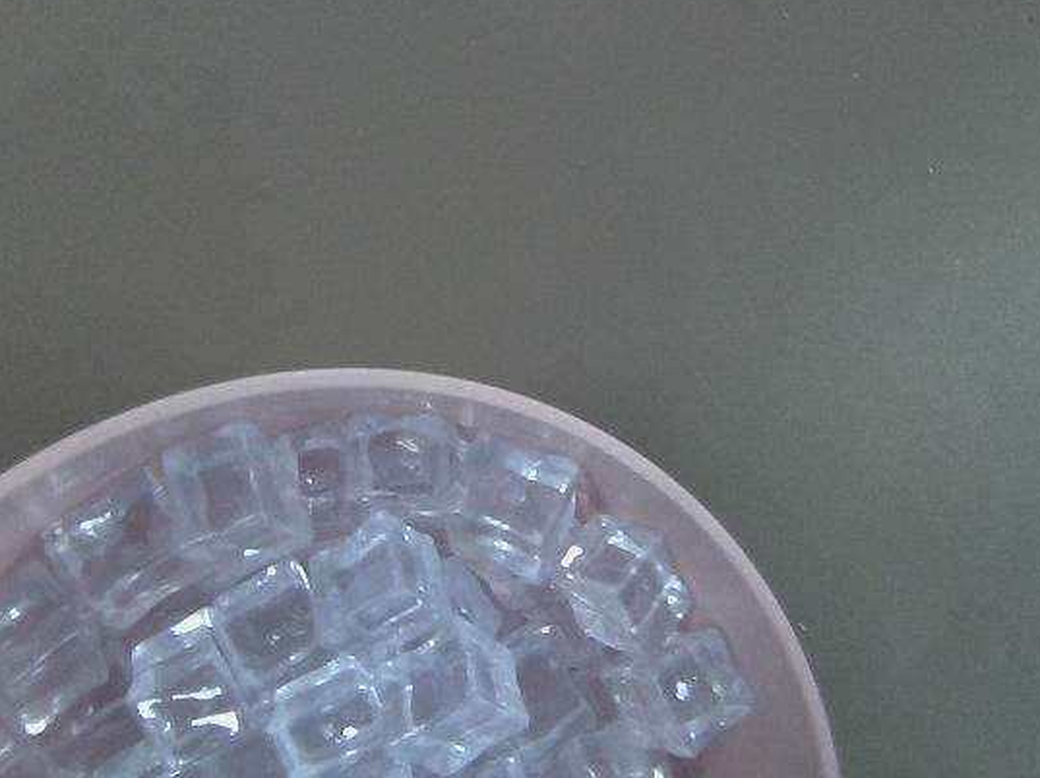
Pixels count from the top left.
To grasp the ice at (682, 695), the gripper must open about 2.8 cm.
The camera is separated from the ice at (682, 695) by 19.8 cm.
